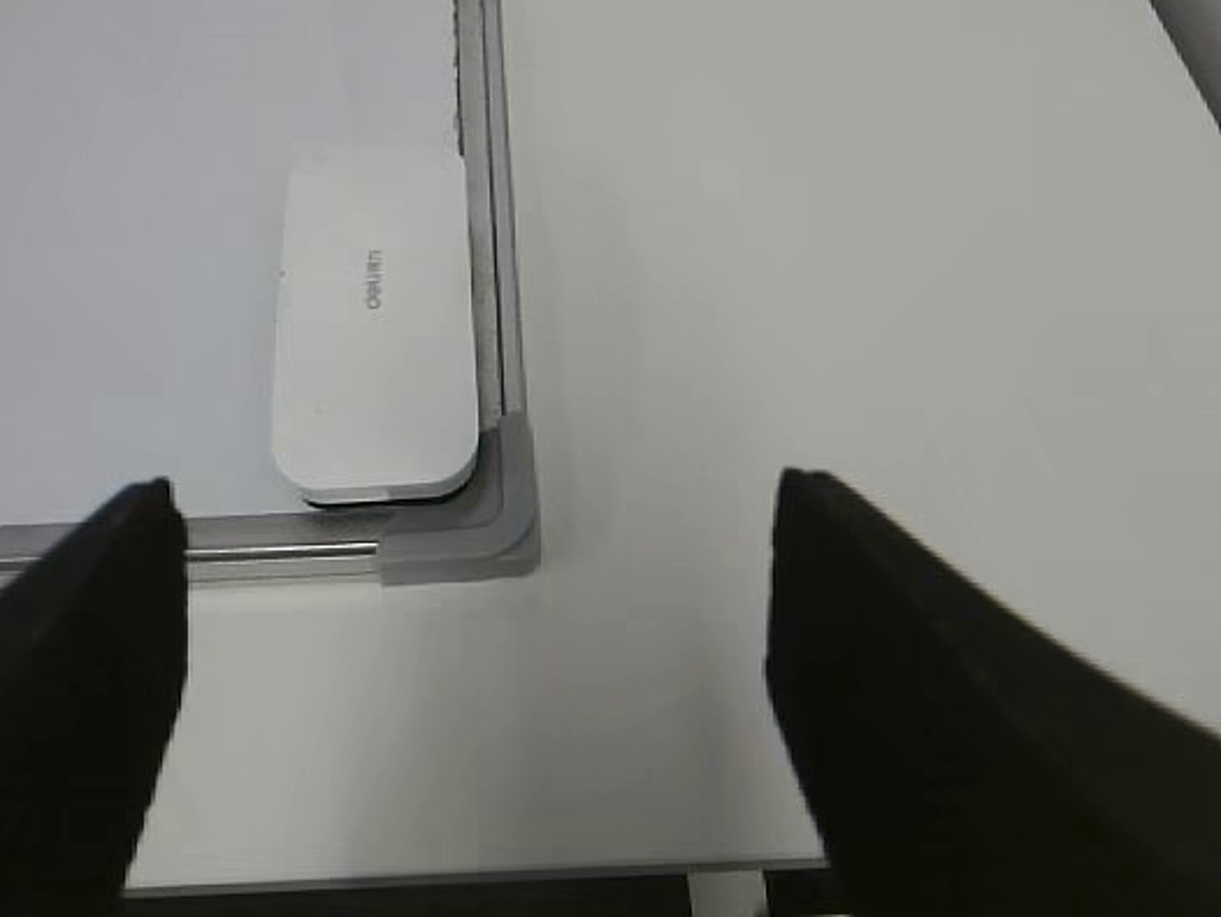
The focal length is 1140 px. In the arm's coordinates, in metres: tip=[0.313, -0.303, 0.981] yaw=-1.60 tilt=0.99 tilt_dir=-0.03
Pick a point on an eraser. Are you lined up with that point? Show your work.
Eraser: at (372, 326)
Where the gripper would land if it went straight down: (468, 840)
Gap right in the image: about -0.027 m
Gap up in the image: about 0.138 m
Image right, in the arm's axes = (cos(yaw), sin(yaw)) = (cos(-1.60), sin(-1.60)) = (-0.029, -1.000)
Image up, in the arm's axes = (-sin(yaw), cos(yaw)) = (1.000, -0.029)
Move = gap right * image right + gap up * image up = -0.027 * (-0.029, -1.000) + 0.138 * (1.000, -0.029) = (0.139, 0.023) m
New position = tip + move = (0.313, -0.303) + (0.139, 0.023) = (0.452, -0.280) m
Length of the move = sqrt(0.139^2 + 0.023^2) = 0.141 m
Lined up (within 0.02 m)? 0.141 >= 0.02, so no
